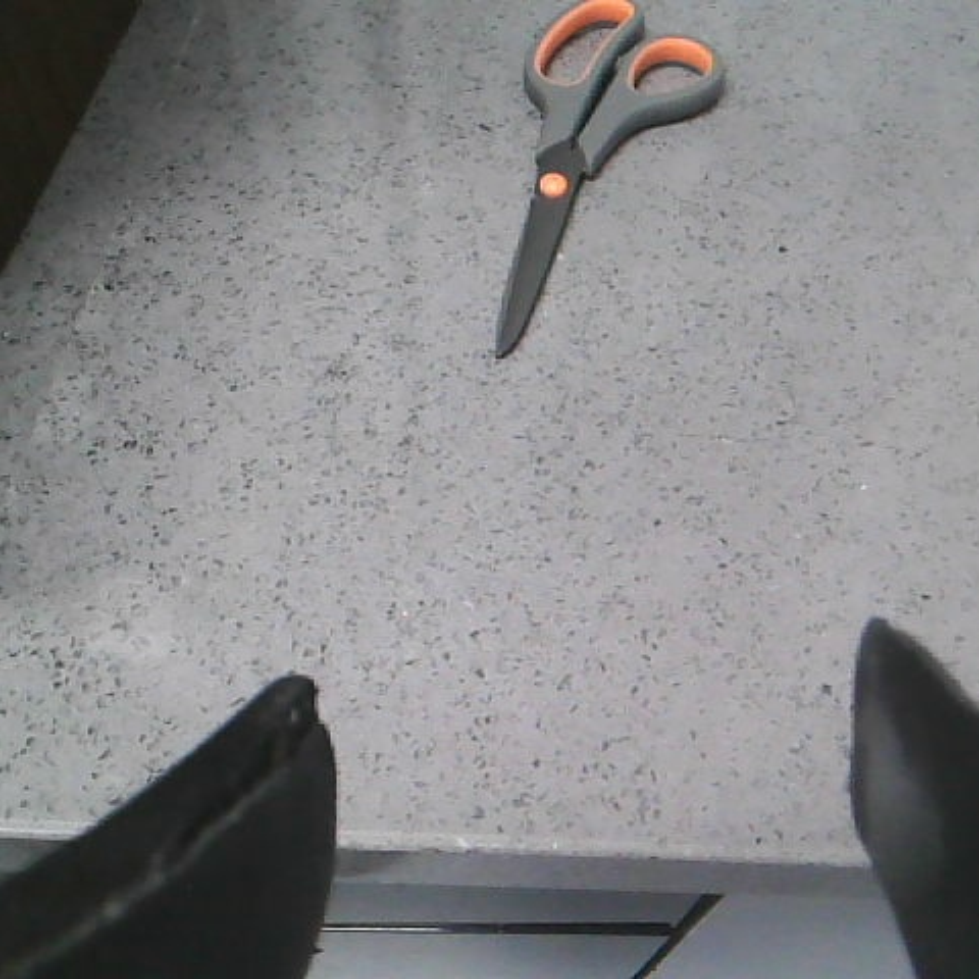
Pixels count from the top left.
**Question:** Say how the jaws should travel, in their own frame, to arrive at the scissors at [592, 111]. (Unit: m) Digits only. Count right and down and forward as positive.
**Answer:** [0.000, -0.062, 0.327]

